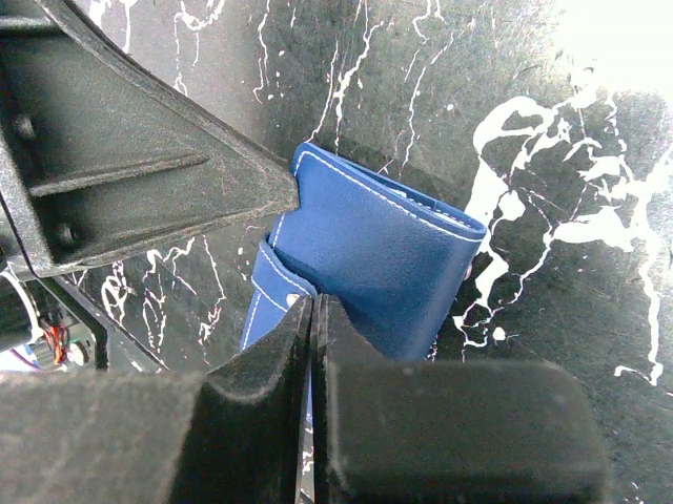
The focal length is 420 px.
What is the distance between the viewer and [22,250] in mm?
110

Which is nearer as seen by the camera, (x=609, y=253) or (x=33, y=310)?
(x=609, y=253)

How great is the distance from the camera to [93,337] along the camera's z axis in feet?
1.006

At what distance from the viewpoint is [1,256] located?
0.354 feet

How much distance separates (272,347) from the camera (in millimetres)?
93

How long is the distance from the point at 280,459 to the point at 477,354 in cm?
9.6

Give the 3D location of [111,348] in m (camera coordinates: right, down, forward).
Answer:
(-0.171, 0.070, 0.312)

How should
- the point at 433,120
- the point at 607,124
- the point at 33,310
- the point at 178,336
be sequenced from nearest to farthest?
1. the point at 607,124
2. the point at 433,120
3. the point at 178,336
4. the point at 33,310

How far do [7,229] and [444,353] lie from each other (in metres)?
0.140

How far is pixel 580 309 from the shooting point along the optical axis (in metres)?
0.122

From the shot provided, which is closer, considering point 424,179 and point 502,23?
point 502,23

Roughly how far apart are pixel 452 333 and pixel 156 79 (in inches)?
4.96

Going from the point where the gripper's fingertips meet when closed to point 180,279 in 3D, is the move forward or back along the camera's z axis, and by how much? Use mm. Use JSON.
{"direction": "forward", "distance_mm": 83}

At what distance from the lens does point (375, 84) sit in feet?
0.455

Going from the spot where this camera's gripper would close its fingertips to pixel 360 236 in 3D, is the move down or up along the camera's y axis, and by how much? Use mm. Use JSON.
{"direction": "up", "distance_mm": 23}

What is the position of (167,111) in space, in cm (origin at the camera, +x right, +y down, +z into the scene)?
(-5.0, -4.3, 12.2)

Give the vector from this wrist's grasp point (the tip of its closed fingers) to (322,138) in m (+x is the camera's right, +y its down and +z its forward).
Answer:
(0.002, -0.061, 0.006)

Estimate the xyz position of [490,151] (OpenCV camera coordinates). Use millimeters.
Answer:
(46, -32, 124)

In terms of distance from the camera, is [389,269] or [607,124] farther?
[389,269]

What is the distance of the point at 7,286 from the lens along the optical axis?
1.062 ft

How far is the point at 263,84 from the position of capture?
6.46 inches

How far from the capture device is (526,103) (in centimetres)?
11.6

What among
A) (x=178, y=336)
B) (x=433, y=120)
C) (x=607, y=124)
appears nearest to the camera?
(x=607, y=124)

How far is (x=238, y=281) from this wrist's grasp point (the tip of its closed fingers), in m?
0.069

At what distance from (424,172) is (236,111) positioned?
3.47 inches

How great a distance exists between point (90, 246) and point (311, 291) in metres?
0.072

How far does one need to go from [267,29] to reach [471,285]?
121 millimetres
